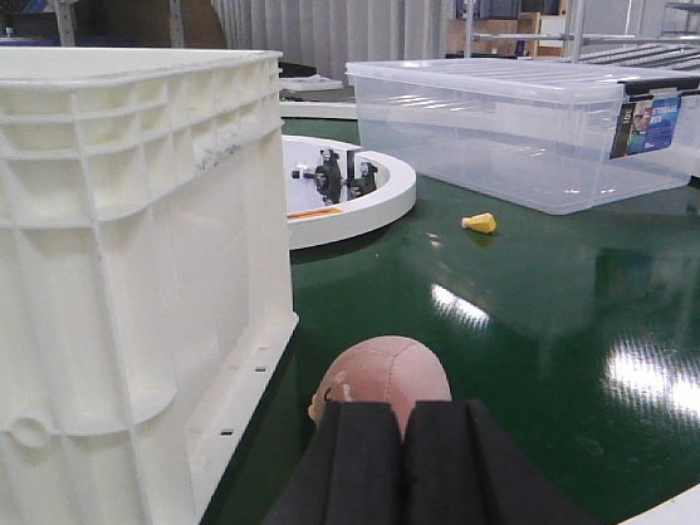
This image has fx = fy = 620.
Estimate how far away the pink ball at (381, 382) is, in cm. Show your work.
True span ≈ 7.4 cm
Endpoints: (326, 374), (450, 393)
Apparent span = √((450 − 326)² + (393 − 374)²) = 125 px
Distance from the camera = focal length × true span ÷ apparent span = 620 × 7.4 ÷ 125 = 36.7 cm
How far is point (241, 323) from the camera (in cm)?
47.4
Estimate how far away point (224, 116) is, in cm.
34.9
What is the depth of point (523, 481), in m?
0.090
